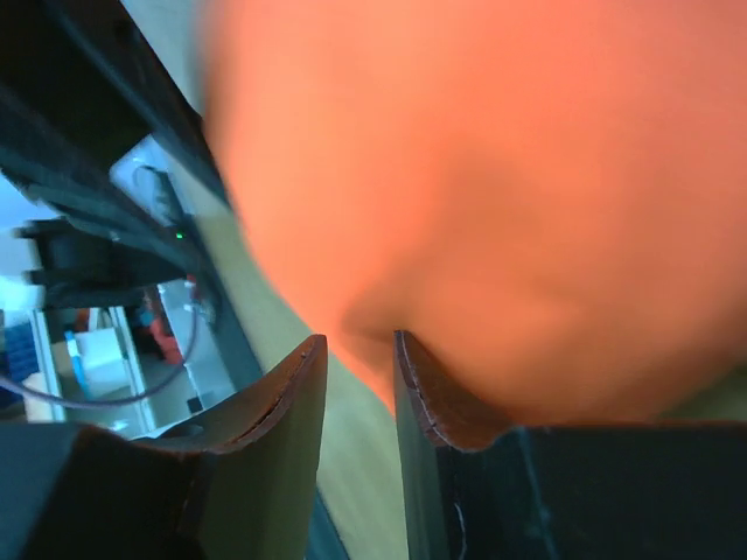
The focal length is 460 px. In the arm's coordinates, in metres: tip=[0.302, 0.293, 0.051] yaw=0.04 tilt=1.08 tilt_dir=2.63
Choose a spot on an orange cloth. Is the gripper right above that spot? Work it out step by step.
Orange cloth: pixel (504, 180)
Spot straight below the gripper: (390, 333)
Error right in the image ≈ 0.037 m
Error up in the image ≈ 0.056 m
Image right, in the arm's axes = (cos(yaw), sin(yaw)) = (cos(0.04), sin(0.04)) = (0.999, 0.040)
Image up, in the arm's axes = (-sin(yaw), cos(yaw)) = (-0.040, 0.999)
Move = error right × image right + error up × image up = 0.037 × (0.999, 0.040) + 0.056 × (-0.040, 0.999) = (0.035, 0.057) m
Target = tip + move = (0.302, 0.293) + (0.035, 0.057) = (0.337, 0.350) m
Distance to move = √(0.035² + 0.057²) = 0.067 m
Lined up (within 0.02 m)? 0.067 ≥ 0.02, so no
